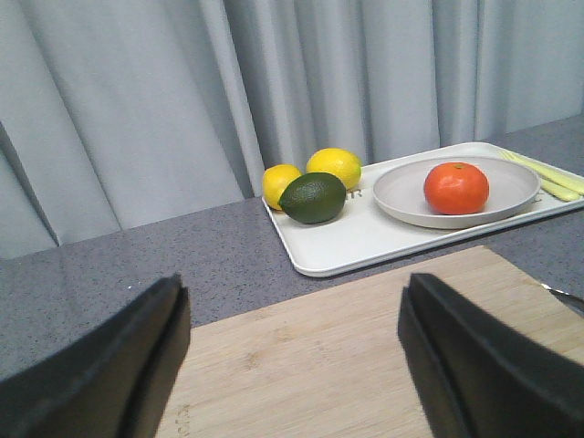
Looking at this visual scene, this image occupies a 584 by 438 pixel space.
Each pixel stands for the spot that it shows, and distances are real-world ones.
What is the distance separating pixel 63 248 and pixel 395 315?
496 millimetres

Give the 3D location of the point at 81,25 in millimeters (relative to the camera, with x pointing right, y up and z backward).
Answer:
(-264, 217, -564)

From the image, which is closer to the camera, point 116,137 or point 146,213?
point 116,137

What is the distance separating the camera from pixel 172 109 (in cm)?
62.9

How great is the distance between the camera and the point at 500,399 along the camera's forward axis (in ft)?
0.24

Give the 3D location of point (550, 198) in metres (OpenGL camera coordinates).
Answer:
(0.307, 0.000, -0.538)

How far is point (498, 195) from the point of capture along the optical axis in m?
0.57

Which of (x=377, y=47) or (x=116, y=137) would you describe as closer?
(x=116, y=137)

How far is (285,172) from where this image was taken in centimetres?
62.1

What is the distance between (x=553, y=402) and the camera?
0.06 m

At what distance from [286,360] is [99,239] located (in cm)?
42.0

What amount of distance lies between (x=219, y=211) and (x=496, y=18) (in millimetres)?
535

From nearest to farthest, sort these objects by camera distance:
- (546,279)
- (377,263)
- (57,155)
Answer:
1. (546,279)
2. (377,263)
3. (57,155)

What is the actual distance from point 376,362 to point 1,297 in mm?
463

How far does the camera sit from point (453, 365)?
8.8 centimetres

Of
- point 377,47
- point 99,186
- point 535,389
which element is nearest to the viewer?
point 535,389

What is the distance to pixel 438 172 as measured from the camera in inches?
20.58

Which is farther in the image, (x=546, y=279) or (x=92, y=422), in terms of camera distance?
(x=546, y=279)

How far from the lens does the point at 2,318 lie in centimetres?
50.0

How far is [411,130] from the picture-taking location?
75.7cm

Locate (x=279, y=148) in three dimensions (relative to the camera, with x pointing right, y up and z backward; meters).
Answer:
(-0.021, 0.082, -0.725)

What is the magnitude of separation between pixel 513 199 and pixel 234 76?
404mm

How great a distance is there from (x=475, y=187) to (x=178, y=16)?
0.44 m
